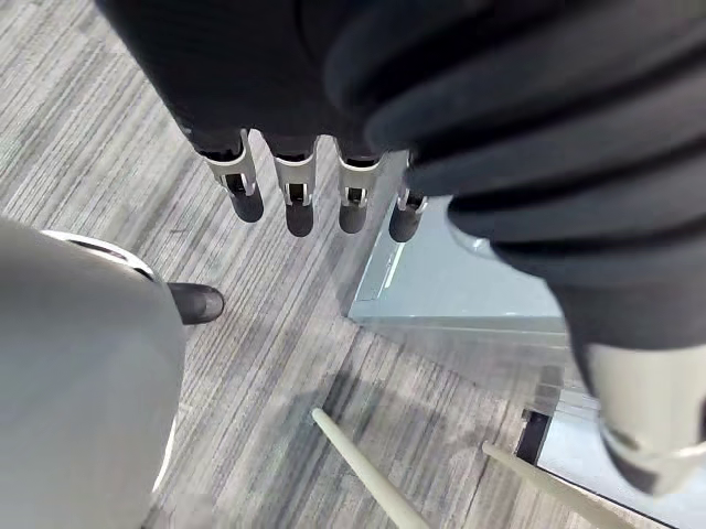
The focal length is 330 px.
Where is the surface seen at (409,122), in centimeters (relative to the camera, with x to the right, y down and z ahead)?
(0.9, -2.8, 6.2)

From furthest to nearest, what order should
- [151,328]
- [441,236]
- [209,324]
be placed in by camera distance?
[209,324] > [441,236] > [151,328]

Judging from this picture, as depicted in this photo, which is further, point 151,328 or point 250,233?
point 250,233

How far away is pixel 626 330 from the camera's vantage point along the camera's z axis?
0.07 meters

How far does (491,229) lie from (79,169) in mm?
656

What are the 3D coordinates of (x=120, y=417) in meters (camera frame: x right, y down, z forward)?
(-0.100, 0.059, 0.137)

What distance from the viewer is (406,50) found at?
5.3 centimetres

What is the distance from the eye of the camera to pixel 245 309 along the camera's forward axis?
22.86 inches

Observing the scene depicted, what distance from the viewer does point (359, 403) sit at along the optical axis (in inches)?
25.31

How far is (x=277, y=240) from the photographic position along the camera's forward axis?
0.60 metres

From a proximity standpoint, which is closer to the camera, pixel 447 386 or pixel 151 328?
pixel 151 328

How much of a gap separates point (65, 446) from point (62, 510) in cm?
2.2

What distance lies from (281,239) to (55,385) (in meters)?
0.51

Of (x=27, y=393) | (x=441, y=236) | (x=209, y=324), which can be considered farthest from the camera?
(x=209, y=324)

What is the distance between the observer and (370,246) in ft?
2.18

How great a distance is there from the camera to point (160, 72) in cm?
7.3

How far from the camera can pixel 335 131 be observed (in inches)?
3.59

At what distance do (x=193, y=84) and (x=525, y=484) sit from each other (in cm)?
96.8

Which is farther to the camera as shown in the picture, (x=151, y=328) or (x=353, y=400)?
(x=353, y=400)

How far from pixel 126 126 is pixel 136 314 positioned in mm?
531

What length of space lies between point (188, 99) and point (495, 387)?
2.414 feet

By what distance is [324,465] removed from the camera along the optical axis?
2.022 feet

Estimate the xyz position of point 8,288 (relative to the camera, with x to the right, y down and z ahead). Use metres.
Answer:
(-0.112, 0.004, 0.105)
